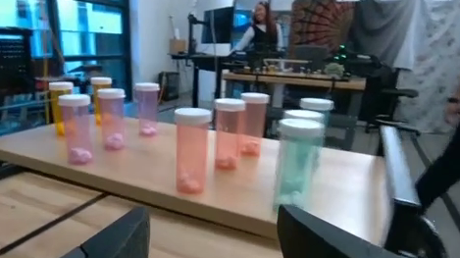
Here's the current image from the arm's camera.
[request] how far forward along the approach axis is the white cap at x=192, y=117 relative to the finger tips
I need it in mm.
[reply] 125
